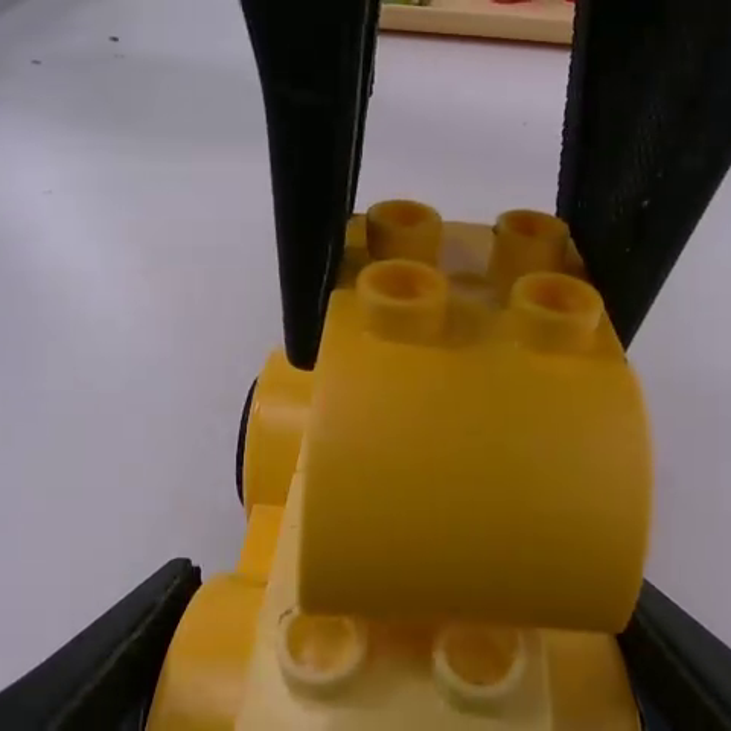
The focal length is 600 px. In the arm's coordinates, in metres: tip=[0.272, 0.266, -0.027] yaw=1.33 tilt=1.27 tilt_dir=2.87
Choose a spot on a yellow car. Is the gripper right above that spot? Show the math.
Yellow car: at (396, 695)
Going straight down, the gripper lands at: (393, 591)
Gap right in the picture ≈ -0.002 m
Gap up in the picture ≈ -0.024 m
Picture right, in the arm's axes = (cos(yaw), sin(yaw)) = (cos(1.33), sin(1.33)) = (0.238, 0.971)
Picture up, in the arm's axes = (-sin(yaw), cos(yaw)) = (-0.971, 0.238)
Move = gap right * picture right + gap up * picture up = -0.002 * (0.238, 0.971) + (-0.024) * (-0.971, 0.238) = (0.023, -0.008) m
Target = tip + move = (0.272, 0.266) + (0.023, -0.008) = (0.295, 0.258) m
Distance to move = sqrt(0.023^2 + (-0.008)^2) = 0.024 m
Lined up (within 0.02 m)? 0.024 >= 0.02, so no
